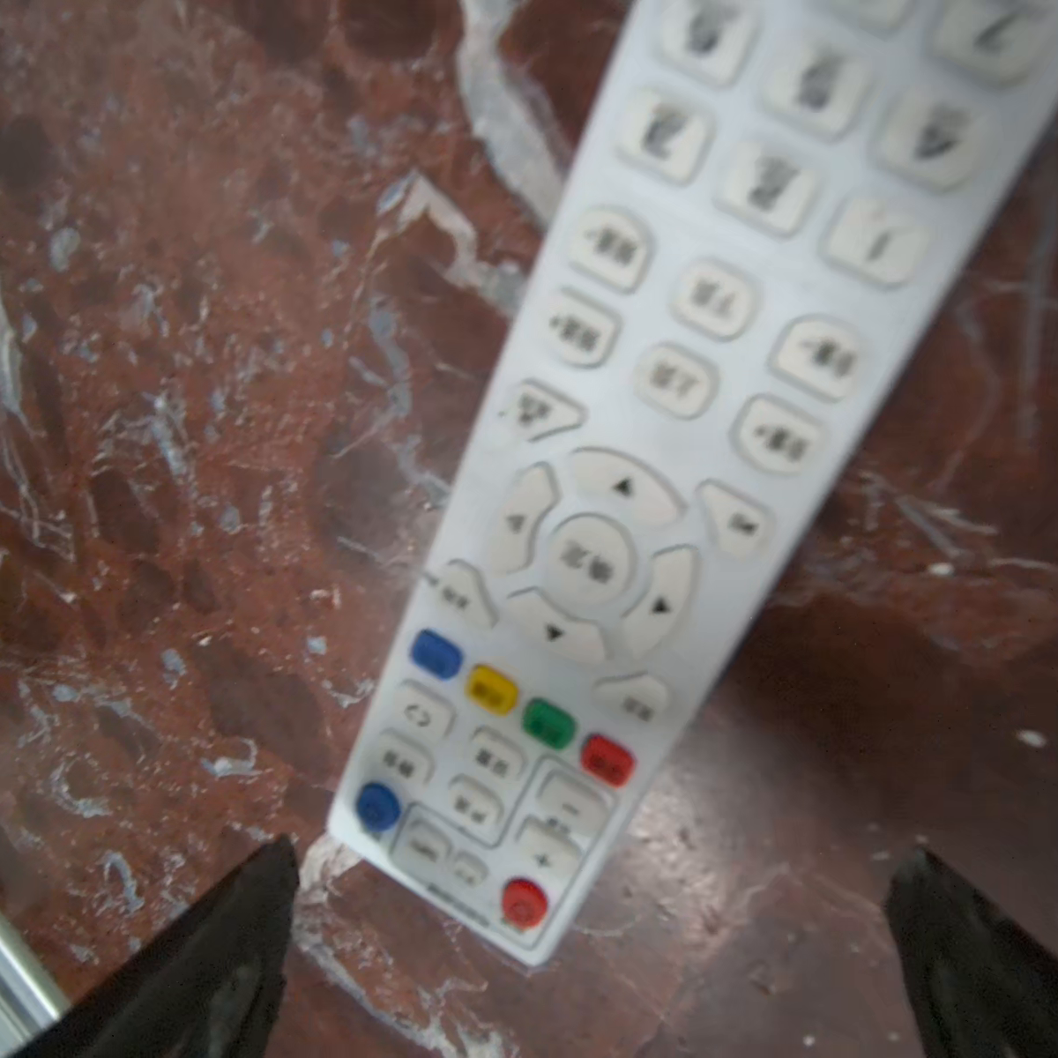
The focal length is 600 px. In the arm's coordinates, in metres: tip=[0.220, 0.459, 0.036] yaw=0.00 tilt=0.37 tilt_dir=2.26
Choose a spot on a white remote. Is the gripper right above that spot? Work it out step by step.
White remote: at (808, 145)
Where the gripper would land: (584, 851)
Offset right in the image ≈ 0.028 m
Offset up in the image ≈ 0.096 m
Image right, in the arm's axes = (cos(yaw), sin(yaw)) = (cos(0.00), sin(0.00)) = (1.000, 0.000)
Image up, in the arm's axes = (-sin(yaw), cos(yaw)) = (0.000, 1.000)
Move = offset right × image right + offset up × image up = 0.028 × (1.000, 0.000) + 0.096 × (0.000, 1.000) = (0.028, 0.096) m
Target = tip + move = (0.220, 0.459) + (0.028, 0.096) = (0.248, 0.555) m
Distance to move = √(0.028² + 0.096²) = 0.100 m
Lined up (within 0.02 m)? 0.100 ≥ 0.02, so no
